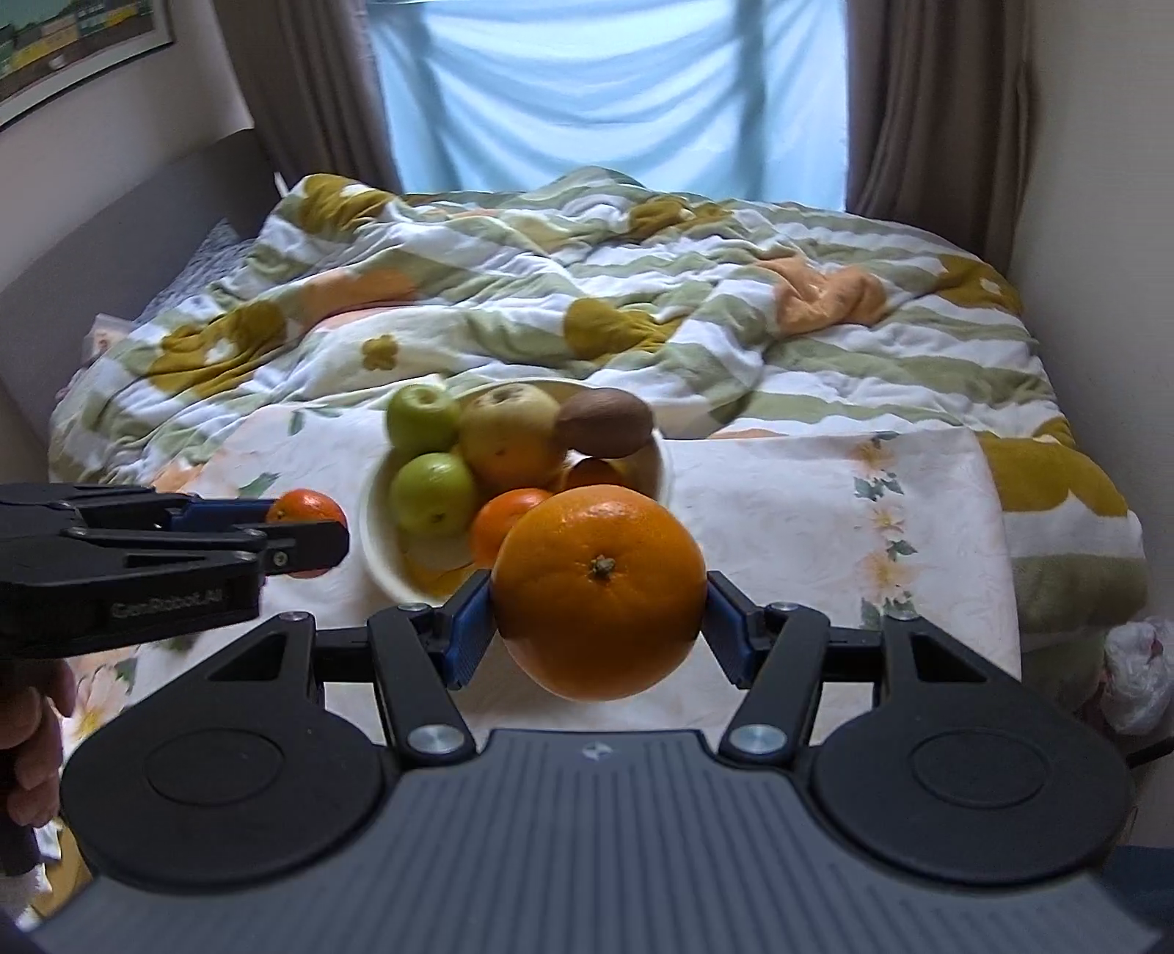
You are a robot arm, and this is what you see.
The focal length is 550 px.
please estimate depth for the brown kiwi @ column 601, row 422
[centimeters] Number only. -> 30.3
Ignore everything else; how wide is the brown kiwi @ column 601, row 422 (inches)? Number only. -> 2.1
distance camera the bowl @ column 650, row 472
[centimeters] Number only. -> 31.5
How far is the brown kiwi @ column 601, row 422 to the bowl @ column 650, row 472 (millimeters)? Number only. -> 42
